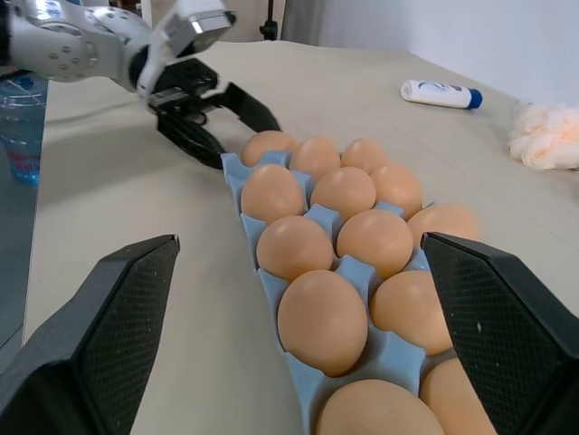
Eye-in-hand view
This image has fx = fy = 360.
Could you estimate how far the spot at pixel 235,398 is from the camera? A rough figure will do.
17 cm
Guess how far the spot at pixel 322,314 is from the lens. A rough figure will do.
17 cm
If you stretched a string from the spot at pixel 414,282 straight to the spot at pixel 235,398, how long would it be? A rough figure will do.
11 cm
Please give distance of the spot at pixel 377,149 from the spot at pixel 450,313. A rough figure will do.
24 cm
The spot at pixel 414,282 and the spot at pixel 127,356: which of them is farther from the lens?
the spot at pixel 414,282
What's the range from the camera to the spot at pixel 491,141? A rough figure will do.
49 cm
